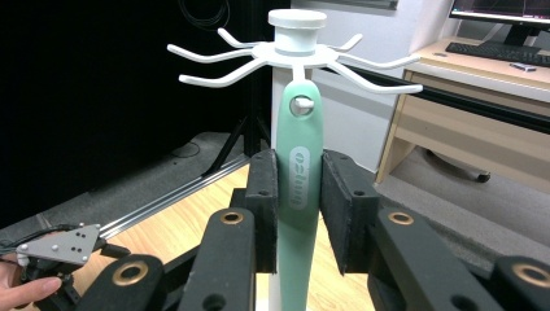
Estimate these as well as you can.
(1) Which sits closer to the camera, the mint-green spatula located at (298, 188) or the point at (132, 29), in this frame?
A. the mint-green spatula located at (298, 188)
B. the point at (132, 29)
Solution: A
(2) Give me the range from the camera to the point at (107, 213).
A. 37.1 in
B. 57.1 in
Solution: B
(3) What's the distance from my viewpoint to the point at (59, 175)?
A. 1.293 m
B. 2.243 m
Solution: A
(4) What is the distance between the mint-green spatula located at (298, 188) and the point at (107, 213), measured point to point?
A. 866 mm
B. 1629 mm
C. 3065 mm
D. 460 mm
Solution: B
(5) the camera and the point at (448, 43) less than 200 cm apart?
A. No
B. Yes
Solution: B
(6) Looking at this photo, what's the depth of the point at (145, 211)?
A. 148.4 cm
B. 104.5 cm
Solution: A
